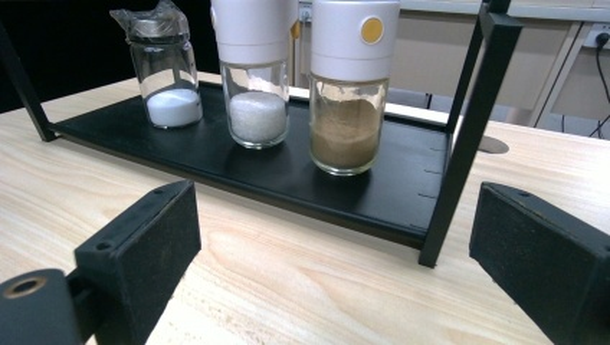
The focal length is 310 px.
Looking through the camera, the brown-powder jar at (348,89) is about 22 cm away.
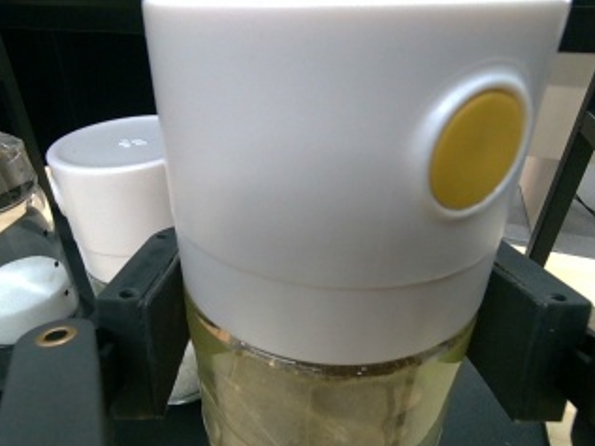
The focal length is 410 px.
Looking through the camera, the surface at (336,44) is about 3 cm away.
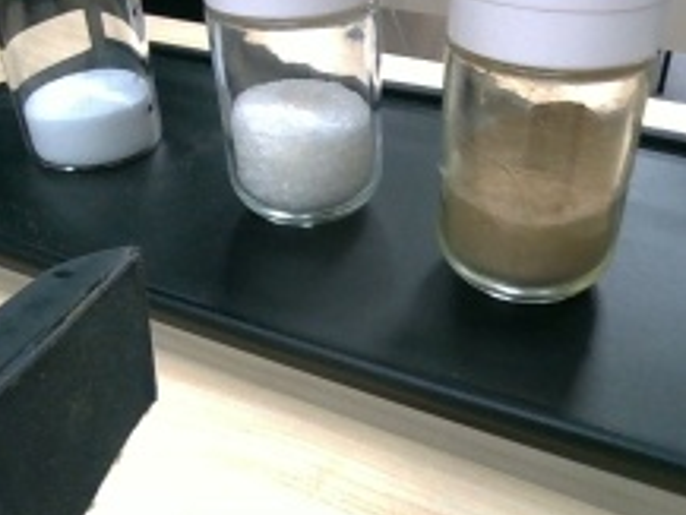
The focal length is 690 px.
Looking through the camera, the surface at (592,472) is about 18 cm away.
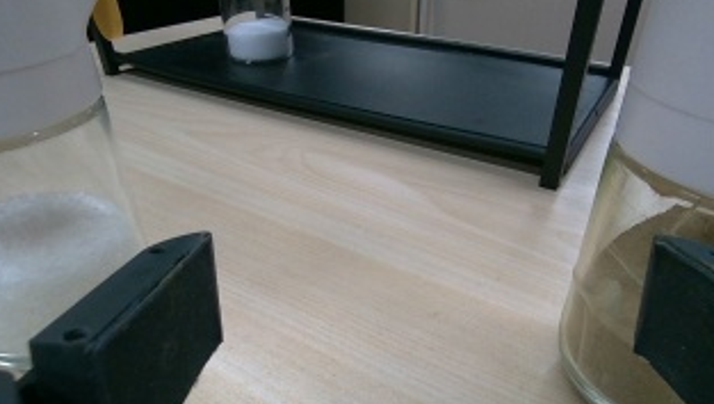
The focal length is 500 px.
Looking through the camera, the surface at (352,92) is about 38 cm away.
